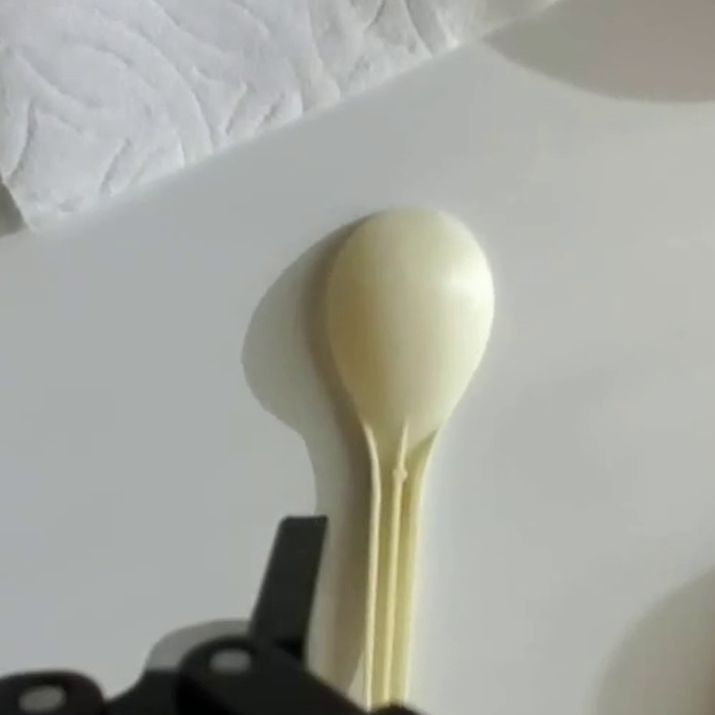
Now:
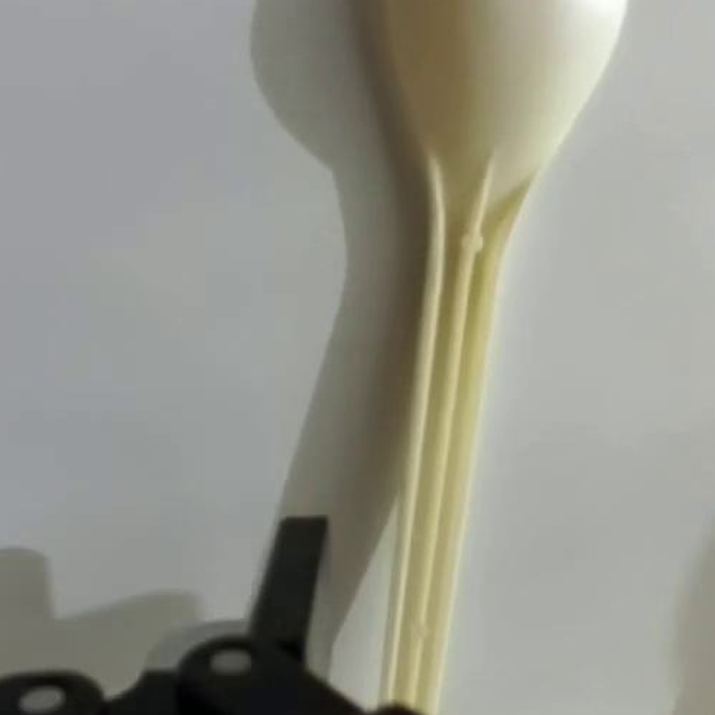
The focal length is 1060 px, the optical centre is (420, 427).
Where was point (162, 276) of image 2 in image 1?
[192, 507]
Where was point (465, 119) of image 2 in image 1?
[384, 397]
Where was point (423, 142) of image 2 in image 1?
[359, 413]
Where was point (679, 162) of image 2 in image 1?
[549, 403]
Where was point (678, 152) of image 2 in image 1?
[547, 396]
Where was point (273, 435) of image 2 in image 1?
hidden
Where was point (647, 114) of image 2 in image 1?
[521, 374]
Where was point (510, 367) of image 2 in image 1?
[440, 548]
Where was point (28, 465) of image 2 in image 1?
[111, 633]
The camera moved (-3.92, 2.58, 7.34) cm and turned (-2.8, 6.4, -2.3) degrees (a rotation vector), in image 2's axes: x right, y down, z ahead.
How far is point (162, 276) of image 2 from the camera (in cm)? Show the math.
Match in image 1: (192, 507)
Lens distortion: small
With the camera's turn undone = (192, 507) rotated by (2.8, -6.4, 2.3) degrees = (63, 445)
Disparity in y = 445 - 276 = 169 px
Pixels from centre = 445 - 427 = 18 px
Depth = (focal length * move down - pixels from centre * move ahead) / disparity = (1060 * 2.58 - 18 * 7.34) / 169 = (2734.8 - 132.12) / 169 = 2602.68 / 169 = 15.4 cm
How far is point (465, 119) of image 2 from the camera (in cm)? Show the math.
Match in image 1: (384, 397)
Lens distortion: small
With the camera's turn undone = (384, 397) rotated by (2.8, -6.4, 2.3) degrees = (267, 341)
Disparity in y = 341 - 119 = 222 px
Pixels from centre = 341 - 427 = -86 px
Depth = (focal length * move down - pixels from centre * move ahead) / disparity = (1060 * 2.58 - (-86) * 7.34) / 222 = (2734.8 - (-631.24)) / 222 = 3366.04 / 222 = 15.2 cm
